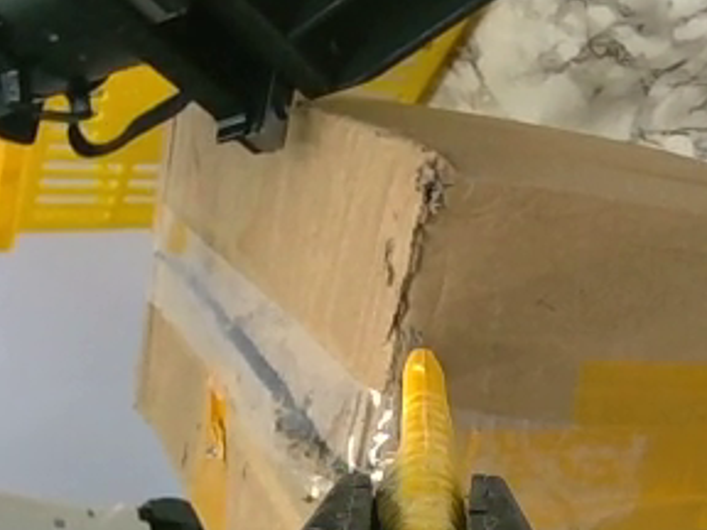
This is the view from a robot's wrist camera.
- depth of the point at (209, 307): 346 millimeters
- camera-to-point at (367, 150) distance: 234 millimeters
- the point at (632, 315)-to-point at (703, 133) depth gap: 152 millimeters
- viewer distance to the point at (335, 447): 236 millimeters
- viewer distance to the point at (408, 172): 212 millimeters
